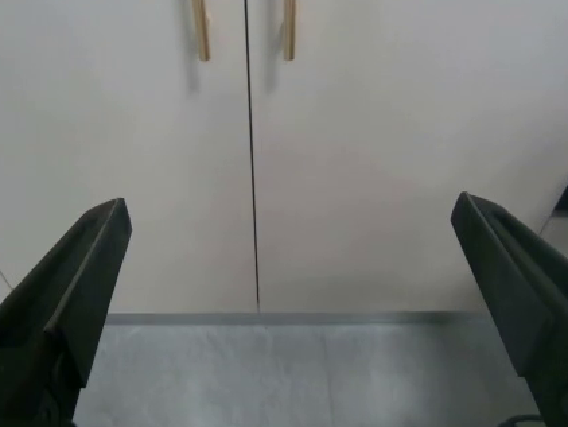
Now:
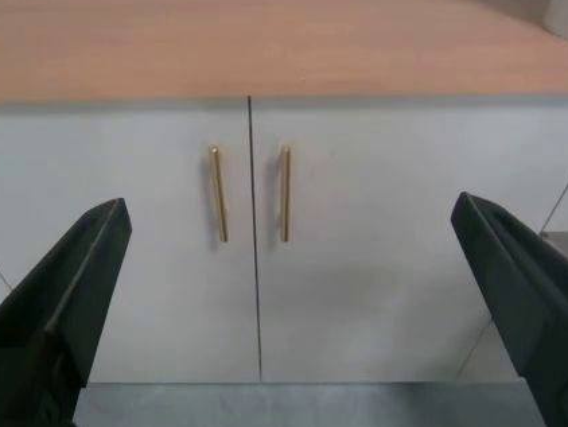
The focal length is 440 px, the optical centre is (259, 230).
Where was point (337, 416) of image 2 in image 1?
[347, 355]
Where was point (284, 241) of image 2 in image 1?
[289, 61]
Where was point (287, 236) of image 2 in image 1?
[293, 52]
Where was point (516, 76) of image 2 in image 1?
out of view
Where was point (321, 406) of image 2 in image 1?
[327, 343]
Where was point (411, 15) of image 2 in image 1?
out of view
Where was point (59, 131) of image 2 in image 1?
out of view
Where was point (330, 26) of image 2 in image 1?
out of view
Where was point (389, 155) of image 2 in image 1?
out of view
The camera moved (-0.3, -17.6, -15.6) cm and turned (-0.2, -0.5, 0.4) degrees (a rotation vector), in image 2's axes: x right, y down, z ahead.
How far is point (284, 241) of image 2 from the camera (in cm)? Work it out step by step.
In image 1: (289, 61)
Lens distortion: small
With the camera's turn undone = (289, 61) rotated by (0.2, 0.5, -0.4) degrees = (292, 59)
Parallax in y = 59 - 241 = -182 px
Pixels from centre = 59 - 230 = -171 px
Depth = (focal length * move down - pixels from centre * move ahead) / parallax = (440 * (-17.6) - (-171) * (-15.6)) / (-182) = (-7744 - 2667.6) / (-182) = -10411.6 / (-182) = 57.2 cm
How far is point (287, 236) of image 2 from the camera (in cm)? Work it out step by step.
In image 1: (293, 52)
Lens distortion: small
With the camera's turn undone = (293, 52) rotated by (0.2, 0.5, -0.4) degrees = (296, 50)
Parallax in y = 50 - 236 = -186 px
Pixels from centre = 50 - 230 = -180 px
Depth = (focal length * move down - pixels from centre * move ahead) / parallax = (440 * (-17.6) - (-180) * (-15.6)) / (-186) = (-7744 - 2808) / (-186) = -10552 / (-186) = 56.7 cm
